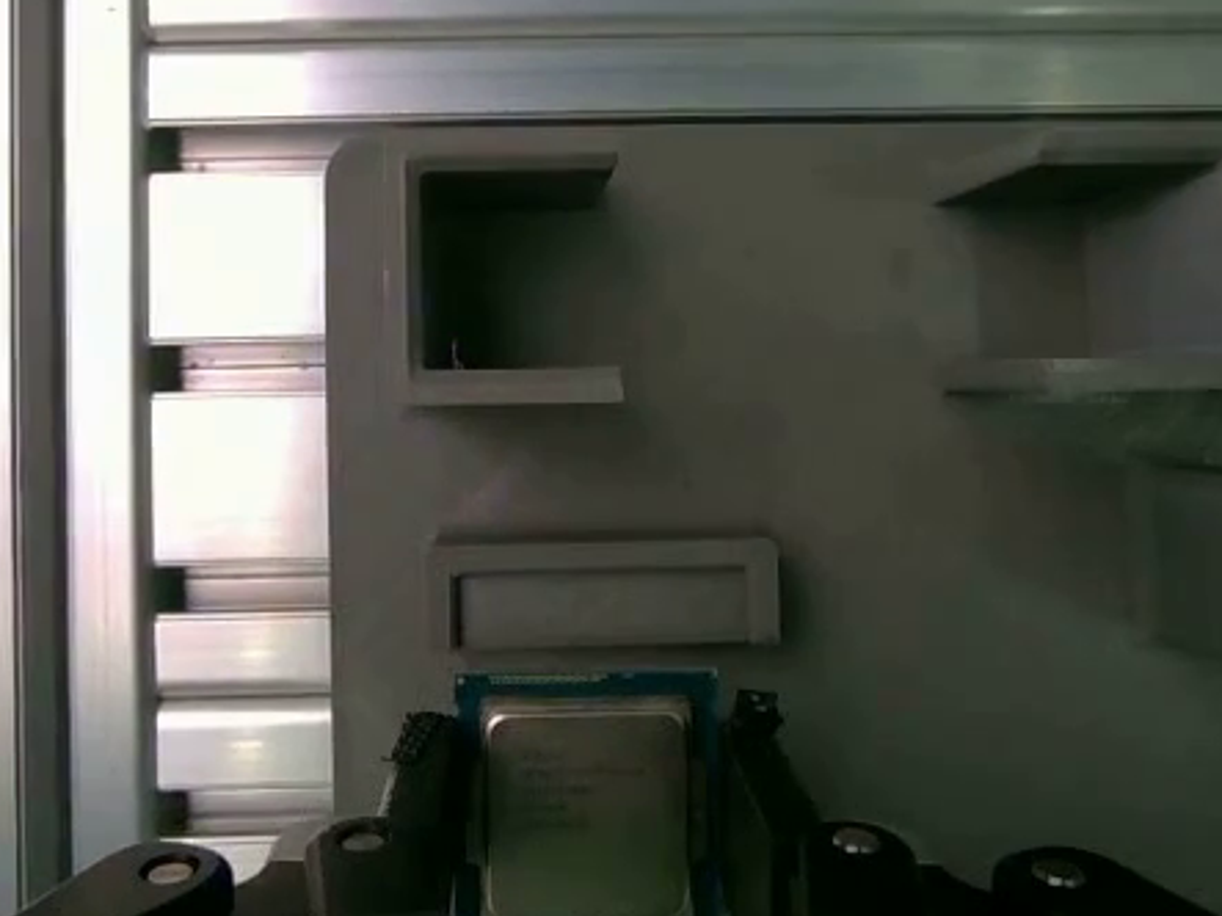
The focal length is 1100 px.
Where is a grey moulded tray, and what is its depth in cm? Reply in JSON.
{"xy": [1115, 244], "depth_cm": 18.3}
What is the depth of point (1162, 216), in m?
0.171
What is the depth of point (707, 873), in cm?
15.3
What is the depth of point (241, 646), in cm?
19.9
